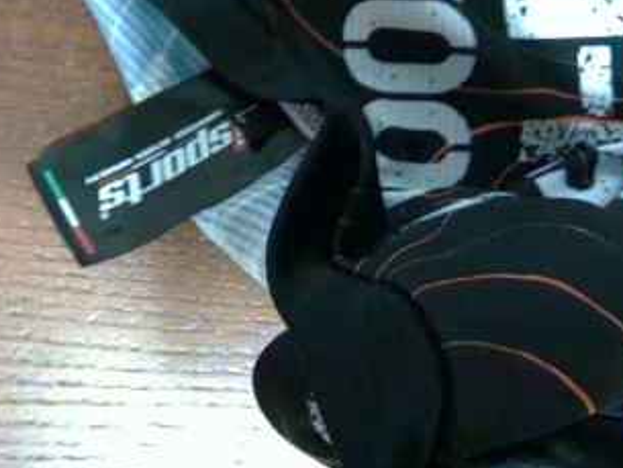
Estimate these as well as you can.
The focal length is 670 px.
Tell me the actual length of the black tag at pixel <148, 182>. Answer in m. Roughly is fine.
0.05
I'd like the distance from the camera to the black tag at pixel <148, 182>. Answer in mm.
140
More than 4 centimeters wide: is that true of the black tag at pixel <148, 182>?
No.
